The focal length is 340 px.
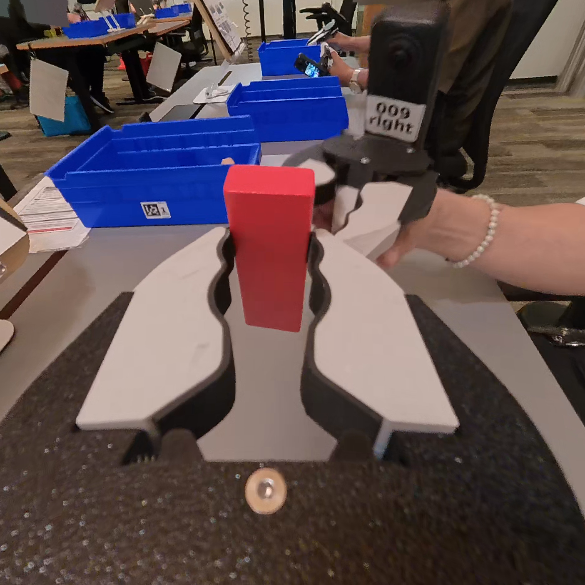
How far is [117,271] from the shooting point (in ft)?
1.462

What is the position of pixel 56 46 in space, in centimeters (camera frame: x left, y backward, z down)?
(187.1, -234.9, -193.8)

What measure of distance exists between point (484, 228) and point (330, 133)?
59.2 cm

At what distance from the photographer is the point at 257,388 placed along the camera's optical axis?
320mm

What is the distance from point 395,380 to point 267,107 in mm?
820

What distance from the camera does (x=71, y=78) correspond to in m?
2.712

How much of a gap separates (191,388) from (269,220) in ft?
0.213

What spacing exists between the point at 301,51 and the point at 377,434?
1536 mm

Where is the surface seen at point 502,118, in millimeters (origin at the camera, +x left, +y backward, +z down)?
(-1707, -2764, -1431)

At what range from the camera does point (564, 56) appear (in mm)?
3196

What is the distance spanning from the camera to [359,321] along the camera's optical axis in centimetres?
8.6

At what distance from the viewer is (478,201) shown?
313 millimetres

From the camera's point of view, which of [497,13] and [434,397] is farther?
[497,13]

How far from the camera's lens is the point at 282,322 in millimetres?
167

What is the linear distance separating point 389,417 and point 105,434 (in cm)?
5.2

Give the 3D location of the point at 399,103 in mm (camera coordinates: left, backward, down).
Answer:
(-71, -221, -128)

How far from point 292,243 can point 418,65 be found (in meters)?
0.157

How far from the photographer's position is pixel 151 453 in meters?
0.066

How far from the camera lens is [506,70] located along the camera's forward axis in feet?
3.089
